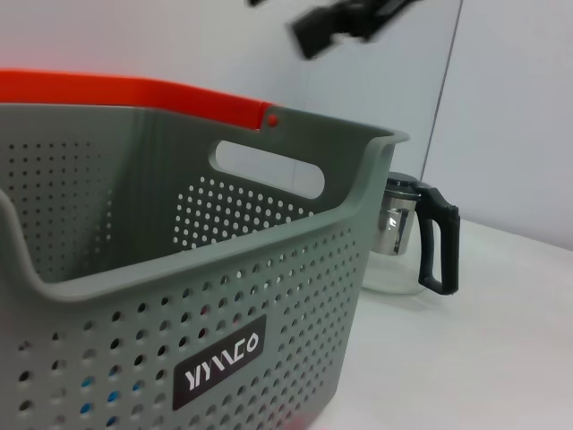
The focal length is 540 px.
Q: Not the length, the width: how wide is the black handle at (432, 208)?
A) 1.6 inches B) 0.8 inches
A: A
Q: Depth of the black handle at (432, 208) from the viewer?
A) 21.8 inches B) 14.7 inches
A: A
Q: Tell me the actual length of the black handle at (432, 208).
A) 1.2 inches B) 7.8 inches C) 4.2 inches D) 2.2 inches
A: C
